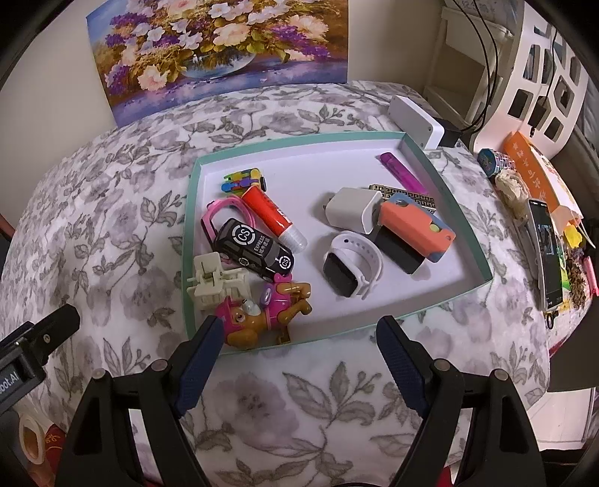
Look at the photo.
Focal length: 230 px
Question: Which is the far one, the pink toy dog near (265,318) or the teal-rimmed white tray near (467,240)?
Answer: The teal-rimmed white tray is deeper.

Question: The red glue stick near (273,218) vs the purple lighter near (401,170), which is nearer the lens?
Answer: The red glue stick, I think.

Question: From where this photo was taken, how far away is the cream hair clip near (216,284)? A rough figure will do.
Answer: 16 centimetres, roughly.

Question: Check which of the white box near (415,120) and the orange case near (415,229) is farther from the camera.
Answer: The white box lies farther out.

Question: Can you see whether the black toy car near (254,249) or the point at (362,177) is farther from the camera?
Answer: The point at (362,177), it's more distant.

